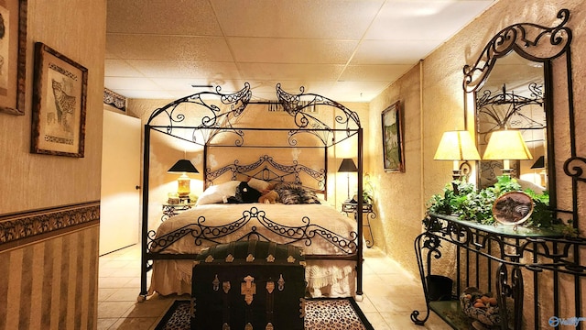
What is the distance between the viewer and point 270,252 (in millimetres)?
2389

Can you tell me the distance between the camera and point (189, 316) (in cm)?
262

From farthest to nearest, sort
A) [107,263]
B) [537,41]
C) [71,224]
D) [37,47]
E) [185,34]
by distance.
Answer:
[107,263] > [185,34] > [537,41] > [71,224] > [37,47]

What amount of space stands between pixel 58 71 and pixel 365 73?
3.43 m

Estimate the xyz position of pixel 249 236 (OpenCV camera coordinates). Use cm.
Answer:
(-44, 72, 297)

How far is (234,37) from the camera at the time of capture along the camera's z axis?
2977mm

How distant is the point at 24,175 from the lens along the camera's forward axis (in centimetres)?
132

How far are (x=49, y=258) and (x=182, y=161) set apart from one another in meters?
3.56

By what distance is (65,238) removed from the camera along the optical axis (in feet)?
5.15

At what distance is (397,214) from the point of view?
4.22 m

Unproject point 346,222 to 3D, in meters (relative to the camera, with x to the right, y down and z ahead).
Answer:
(0.57, 0.61, 3.12)

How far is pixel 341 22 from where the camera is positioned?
105 inches

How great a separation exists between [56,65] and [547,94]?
286 cm

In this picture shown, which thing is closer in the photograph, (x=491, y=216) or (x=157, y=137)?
(x=491, y=216)

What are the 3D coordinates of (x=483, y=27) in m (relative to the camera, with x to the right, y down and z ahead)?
(1.63, -1.17, 2.50)

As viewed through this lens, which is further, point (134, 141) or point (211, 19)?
point (134, 141)

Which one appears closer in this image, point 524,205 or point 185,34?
point 524,205

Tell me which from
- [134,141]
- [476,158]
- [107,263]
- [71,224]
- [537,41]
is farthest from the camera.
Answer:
[134,141]

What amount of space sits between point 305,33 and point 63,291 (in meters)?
2.72

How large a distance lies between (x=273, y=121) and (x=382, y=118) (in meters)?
1.98

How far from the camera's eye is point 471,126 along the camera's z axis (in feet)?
8.55

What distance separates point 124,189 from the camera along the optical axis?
490 centimetres

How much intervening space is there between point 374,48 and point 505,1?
3.97 ft
